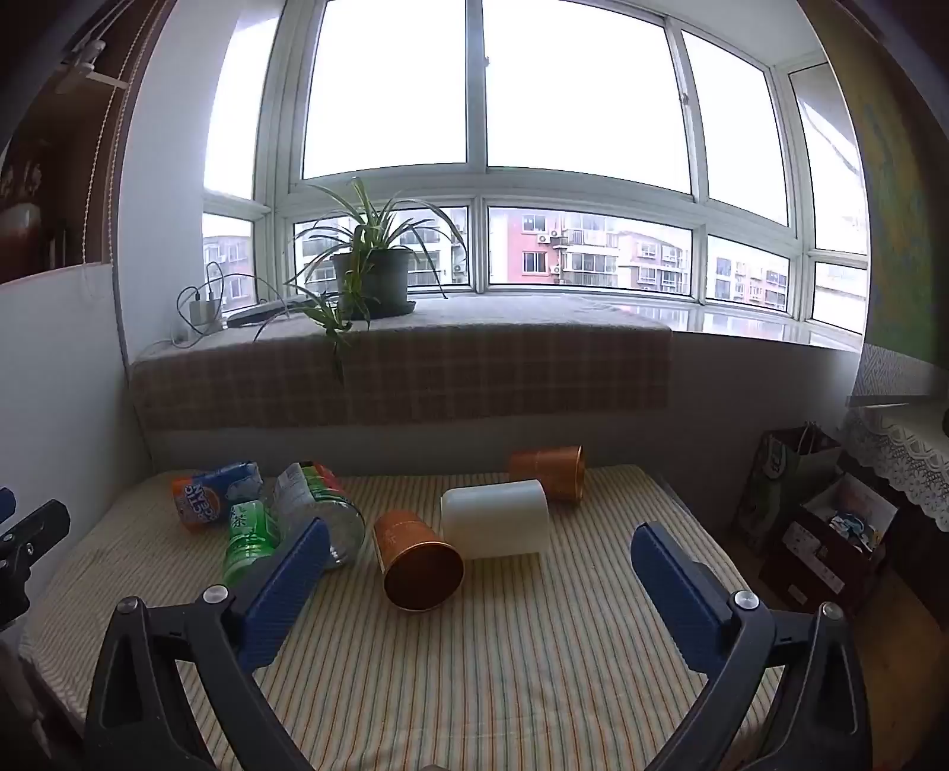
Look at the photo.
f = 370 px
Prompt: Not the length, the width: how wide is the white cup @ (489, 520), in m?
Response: Approximately 0.070 m.

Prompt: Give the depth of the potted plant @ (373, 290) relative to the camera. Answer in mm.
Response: Roughly 584 mm.

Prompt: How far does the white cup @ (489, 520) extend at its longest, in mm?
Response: It comes to about 99 mm.

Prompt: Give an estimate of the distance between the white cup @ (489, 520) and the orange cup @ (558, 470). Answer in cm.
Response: Roughly 12.8 cm in a straight line.

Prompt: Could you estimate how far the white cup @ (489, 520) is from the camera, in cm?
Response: Close to 32.2 cm.

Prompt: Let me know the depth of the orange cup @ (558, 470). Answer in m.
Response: Roughly 0.414 m.

